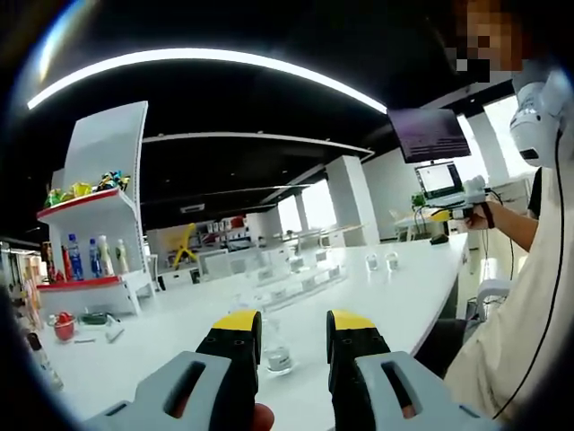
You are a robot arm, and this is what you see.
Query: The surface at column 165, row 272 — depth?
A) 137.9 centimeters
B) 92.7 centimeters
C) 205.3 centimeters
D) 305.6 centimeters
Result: C
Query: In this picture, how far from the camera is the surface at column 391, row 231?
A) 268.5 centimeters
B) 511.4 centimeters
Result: B
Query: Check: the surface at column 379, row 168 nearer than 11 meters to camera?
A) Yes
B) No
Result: A
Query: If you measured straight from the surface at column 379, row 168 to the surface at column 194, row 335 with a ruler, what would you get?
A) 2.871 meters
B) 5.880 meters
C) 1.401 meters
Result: B
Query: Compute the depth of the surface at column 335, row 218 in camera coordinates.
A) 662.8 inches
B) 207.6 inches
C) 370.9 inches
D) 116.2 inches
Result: B
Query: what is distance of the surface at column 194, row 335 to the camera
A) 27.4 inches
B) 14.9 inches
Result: B
